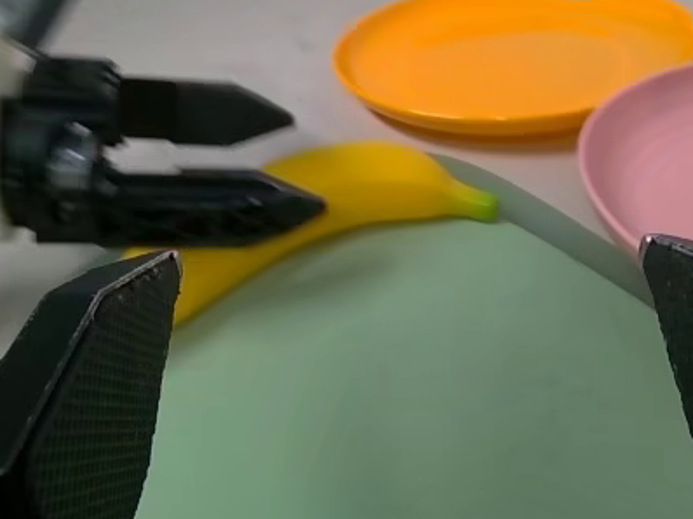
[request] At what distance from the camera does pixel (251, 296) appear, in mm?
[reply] About 261 millimeters.
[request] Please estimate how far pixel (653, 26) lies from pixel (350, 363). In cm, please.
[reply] About 28.9 centimeters.
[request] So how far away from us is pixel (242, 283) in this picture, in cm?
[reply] About 26.8 centimeters.
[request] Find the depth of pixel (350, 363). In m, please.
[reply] About 0.229 meters.
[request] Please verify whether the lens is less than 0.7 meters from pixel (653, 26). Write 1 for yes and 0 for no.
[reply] 1
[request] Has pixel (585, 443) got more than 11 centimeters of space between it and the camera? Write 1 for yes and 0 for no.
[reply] 1
